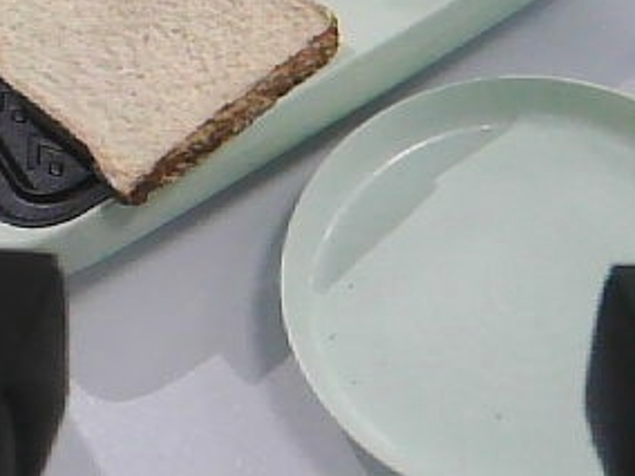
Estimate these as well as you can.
70 centimetres — is the pale green plate at (537,282) closer than that to the camera? Answer yes or no.
Answer: Yes
Length of the straight line joining point (499,81) and the pale green plate at (537,282)? Give it in cm. Reply in plain English.
Answer: They're about 8.9 centimetres apart.
In this picture, how far from the camera is point (430,378)? Give it in cm. Reply in plain English.
Answer: It's about 40.7 centimetres away.
How far is point (99,92) from me, looking through this camera? Give it in cm. Reply in plain English.
Answer: 41.1 centimetres from the camera.
the depth at point (412,298)? Give it in cm. Reply in plain English.
Answer: I'd say 42.4 centimetres.
Do you think point (79,229) or point (611,407) is closer to the camera? Reply in plain English.
Answer: Point (611,407), by the look of it.
